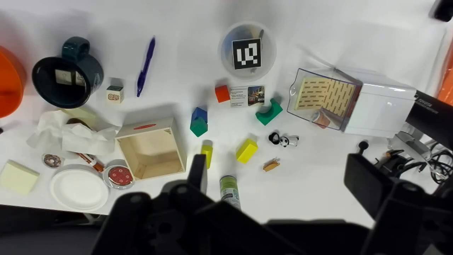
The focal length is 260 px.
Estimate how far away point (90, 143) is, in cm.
63.9
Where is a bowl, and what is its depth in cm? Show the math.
Location: (10, 83)
Endpoints: (13, 54), (13, 112)
Span in pixels = 112 - 54 = 58 px
Real span ≈ 12.4 cm
Distance from the camera = focal length × real span / span in pixels = 260 × 12.4 / 58 = 55.6 cm
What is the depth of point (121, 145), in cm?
61.6
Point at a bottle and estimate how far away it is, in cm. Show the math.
Location: (229, 190)
Endpoints: (220, 193), (238, 191)
Span in pixels = √((238 - 220)² + (193 - 191)²) = 18 px
Real span ≈ 4.6 cm
Distance from the camera = focal length × real span / span in pixels = 260 × 4.6 / 18 = 66.4 cm
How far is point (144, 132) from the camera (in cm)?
59.4
